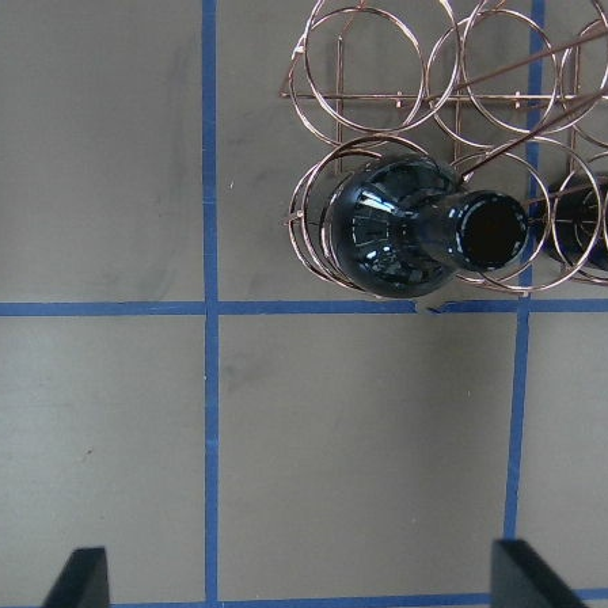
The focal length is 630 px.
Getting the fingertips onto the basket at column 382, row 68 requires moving 83 mm to the right, 215 mm up and 310 mm forward.
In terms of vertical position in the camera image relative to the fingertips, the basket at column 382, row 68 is further up.
